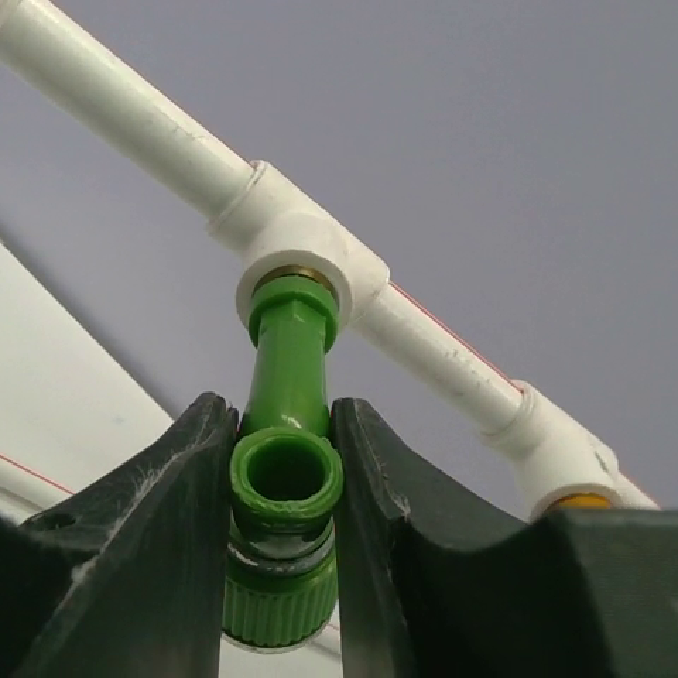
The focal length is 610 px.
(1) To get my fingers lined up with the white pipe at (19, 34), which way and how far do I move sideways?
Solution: Left by 3.2 inches.
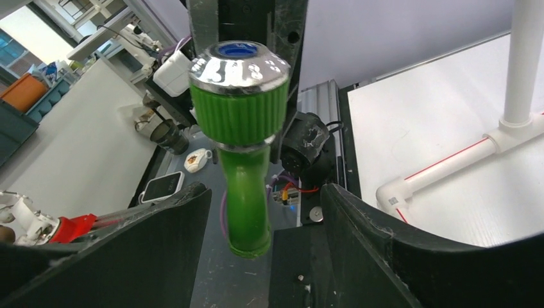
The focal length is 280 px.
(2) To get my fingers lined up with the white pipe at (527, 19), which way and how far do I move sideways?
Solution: Right by 9.9 inches.
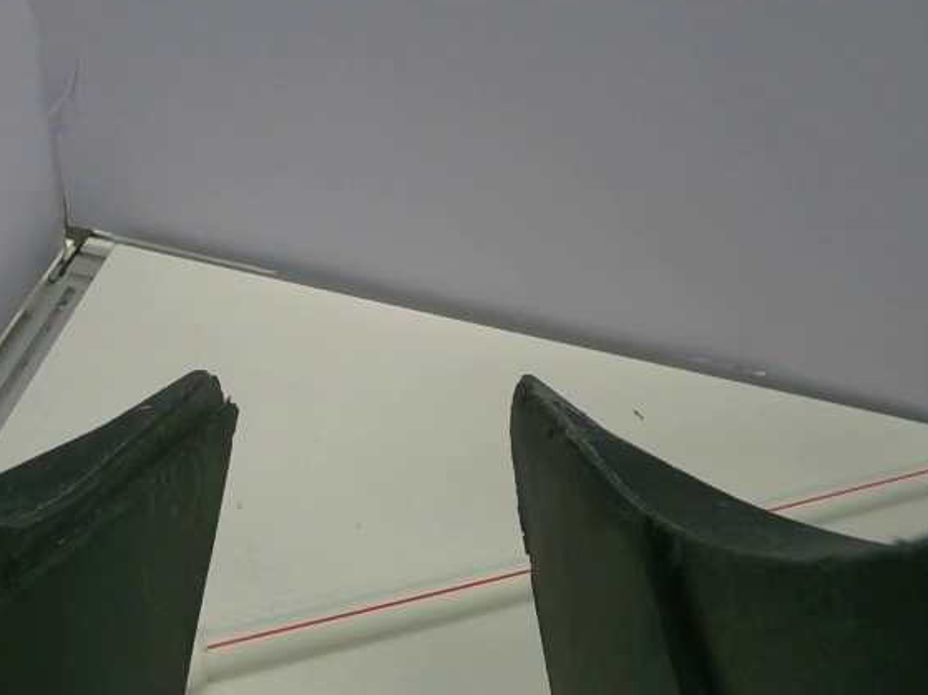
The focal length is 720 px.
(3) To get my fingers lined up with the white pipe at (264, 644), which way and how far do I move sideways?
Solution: Left by 3.0 inches.
